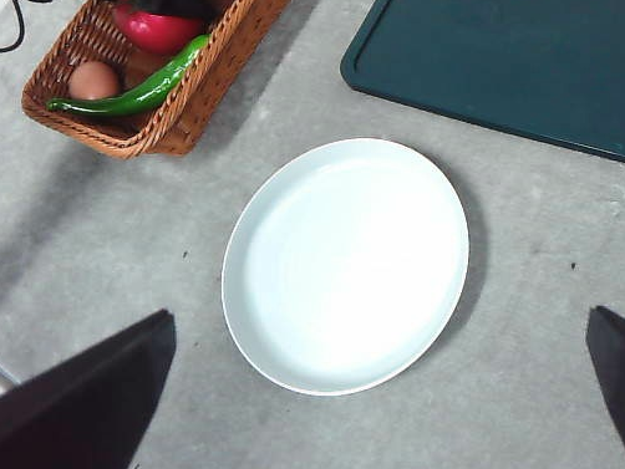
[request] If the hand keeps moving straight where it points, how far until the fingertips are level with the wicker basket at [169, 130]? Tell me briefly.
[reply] Around 34.7 centimetres to go.
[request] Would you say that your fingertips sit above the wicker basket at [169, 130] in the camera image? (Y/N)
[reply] N.
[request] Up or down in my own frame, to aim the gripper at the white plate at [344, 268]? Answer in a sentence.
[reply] It's down.
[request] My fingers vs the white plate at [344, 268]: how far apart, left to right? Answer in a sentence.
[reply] My estimate is 2.7 centimetres to the left.
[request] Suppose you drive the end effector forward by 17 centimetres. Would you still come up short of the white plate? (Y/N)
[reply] Y.
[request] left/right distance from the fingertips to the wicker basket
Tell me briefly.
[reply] Just about 17.4 centimetres to the left.
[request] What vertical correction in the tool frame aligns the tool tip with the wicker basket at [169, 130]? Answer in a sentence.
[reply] It's 4.9 centimetres down in the gripper's frame.
